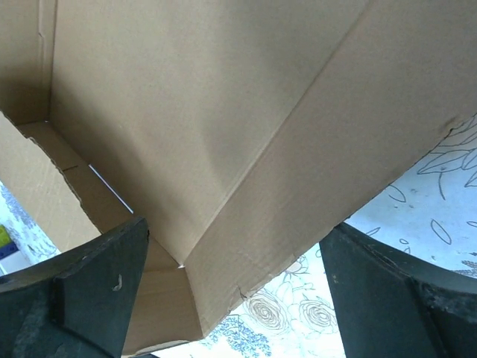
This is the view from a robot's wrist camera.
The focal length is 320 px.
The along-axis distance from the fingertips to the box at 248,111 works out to 52 mm.
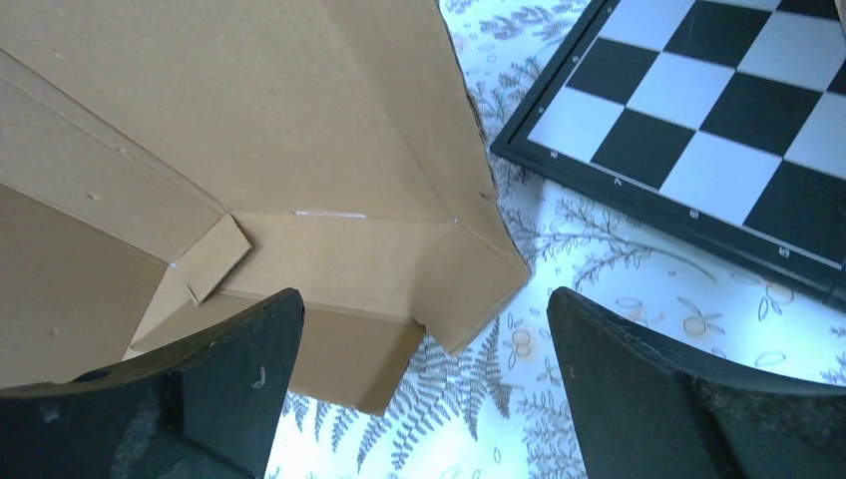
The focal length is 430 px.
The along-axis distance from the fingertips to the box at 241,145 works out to 112 mm.
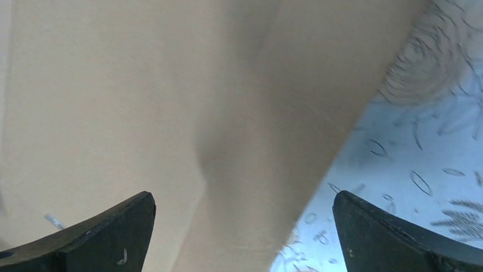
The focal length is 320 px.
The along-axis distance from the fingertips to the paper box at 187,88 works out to 72 mm.
